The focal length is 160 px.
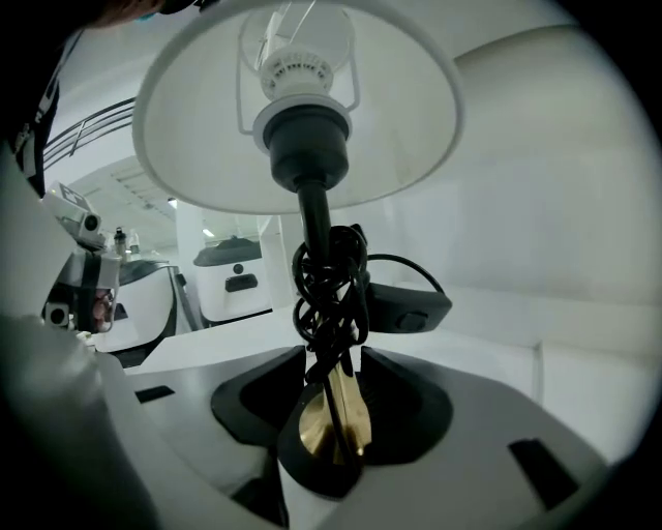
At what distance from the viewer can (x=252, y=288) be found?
78.2cm

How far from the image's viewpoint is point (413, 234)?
0.291 meters

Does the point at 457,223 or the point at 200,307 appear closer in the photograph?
the point at 457,223

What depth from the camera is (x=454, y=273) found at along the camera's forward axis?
229 mm

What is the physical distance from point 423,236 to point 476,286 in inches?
5.07

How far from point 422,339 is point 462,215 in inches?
8.47

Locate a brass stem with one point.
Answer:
(336,415)

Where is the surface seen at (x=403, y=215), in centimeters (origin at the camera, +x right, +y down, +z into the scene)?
(15.0, -10.4, 30.2)

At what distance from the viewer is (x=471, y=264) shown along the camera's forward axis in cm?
20.3

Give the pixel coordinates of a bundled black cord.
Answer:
(326, 281)

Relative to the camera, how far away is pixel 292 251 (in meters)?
0.216

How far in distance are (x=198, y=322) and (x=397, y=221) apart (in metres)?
1.496

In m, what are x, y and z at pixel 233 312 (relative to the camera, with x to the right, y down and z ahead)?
(-0.517, 0.244, 0.723)

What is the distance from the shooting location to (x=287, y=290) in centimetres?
48.3

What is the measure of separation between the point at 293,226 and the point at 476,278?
296 mm

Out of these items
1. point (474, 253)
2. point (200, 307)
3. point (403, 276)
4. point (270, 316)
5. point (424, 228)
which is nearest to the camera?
point (474, 253)

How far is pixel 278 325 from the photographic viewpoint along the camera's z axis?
1.192ft

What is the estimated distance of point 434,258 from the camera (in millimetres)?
258

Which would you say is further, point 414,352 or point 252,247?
point 252,247
